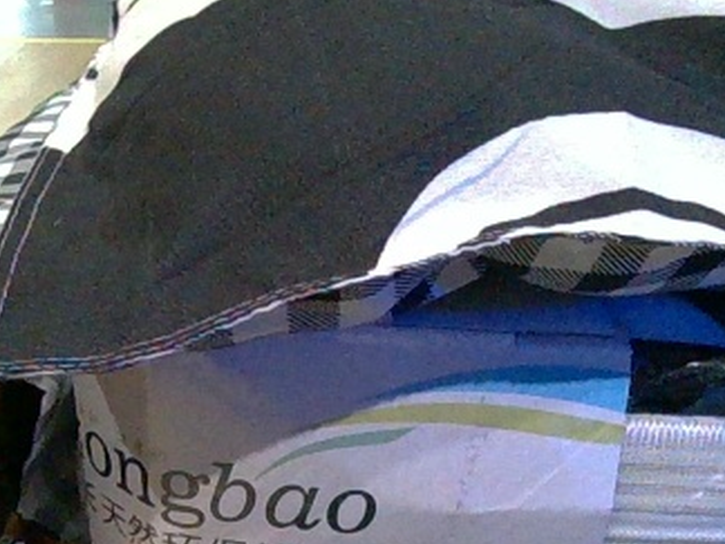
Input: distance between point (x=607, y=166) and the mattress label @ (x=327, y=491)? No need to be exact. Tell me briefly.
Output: Roughly 86mm.
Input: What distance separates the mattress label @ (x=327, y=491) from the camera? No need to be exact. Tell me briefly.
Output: Somewhere near 186mm.
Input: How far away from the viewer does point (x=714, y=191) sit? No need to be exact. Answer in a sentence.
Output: It's roughly 179mm from the lens.
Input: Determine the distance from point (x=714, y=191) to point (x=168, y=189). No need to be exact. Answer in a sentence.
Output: I'd say 111mm.
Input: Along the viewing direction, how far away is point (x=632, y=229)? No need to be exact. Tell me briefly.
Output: About 164mm.
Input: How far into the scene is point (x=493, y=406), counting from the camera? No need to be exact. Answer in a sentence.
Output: I'd estimate 183mm.
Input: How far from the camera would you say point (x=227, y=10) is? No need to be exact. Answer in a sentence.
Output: The depth is 243mm.
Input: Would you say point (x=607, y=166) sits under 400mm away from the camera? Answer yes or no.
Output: yes
